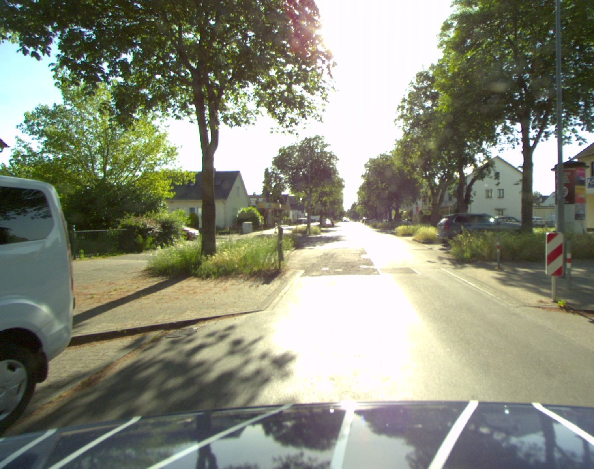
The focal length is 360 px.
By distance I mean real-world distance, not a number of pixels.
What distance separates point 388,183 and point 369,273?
38256mm

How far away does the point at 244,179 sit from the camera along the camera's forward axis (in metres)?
44.6

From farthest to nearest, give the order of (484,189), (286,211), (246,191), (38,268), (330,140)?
(286,211) → (484,189) → (246,191) → (330,140) → (38,268)

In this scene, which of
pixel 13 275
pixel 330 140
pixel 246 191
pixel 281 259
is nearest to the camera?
pixel 13 275

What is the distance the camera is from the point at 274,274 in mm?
10880

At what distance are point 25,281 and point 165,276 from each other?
22.4ft

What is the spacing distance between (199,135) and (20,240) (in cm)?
826

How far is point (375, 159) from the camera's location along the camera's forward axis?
49182mm

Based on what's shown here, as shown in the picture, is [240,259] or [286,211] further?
[286,211]

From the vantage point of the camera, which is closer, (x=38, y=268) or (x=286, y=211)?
(x=38, y=268)

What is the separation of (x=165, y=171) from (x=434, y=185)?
800 inches

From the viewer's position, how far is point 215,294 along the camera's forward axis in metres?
8.30

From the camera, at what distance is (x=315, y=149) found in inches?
1511

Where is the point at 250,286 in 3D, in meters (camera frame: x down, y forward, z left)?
(1.25, 9.14, 1.04)

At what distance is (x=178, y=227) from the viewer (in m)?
21.3

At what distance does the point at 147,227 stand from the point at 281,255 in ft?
32.9

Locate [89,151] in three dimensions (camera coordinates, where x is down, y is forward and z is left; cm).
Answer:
(-474, 2245, 1146)

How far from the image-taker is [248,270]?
10.6 metres

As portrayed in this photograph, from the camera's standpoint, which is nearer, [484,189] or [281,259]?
[281,259]

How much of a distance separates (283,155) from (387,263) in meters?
27.9

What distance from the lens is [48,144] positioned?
67.9ft

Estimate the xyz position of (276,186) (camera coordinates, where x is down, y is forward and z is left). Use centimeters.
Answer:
(-511, 3852, 176)

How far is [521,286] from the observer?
307 inches
